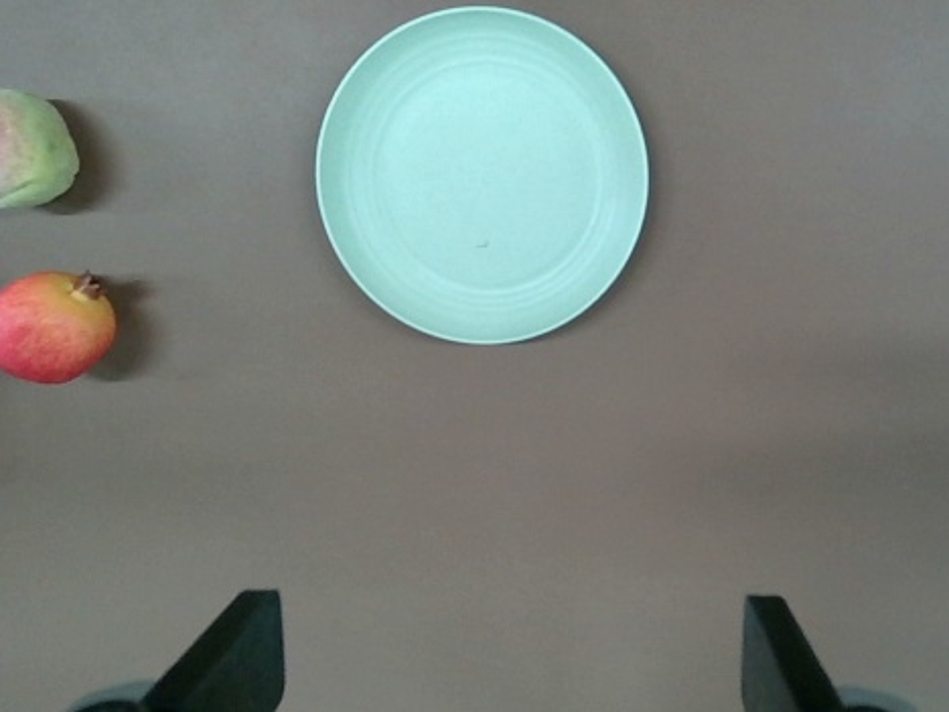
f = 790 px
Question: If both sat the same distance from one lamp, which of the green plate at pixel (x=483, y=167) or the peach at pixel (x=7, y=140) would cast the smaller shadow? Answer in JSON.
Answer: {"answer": "the peach"}

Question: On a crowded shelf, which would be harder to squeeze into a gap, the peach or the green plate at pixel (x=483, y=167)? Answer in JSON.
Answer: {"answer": "the green plate"}

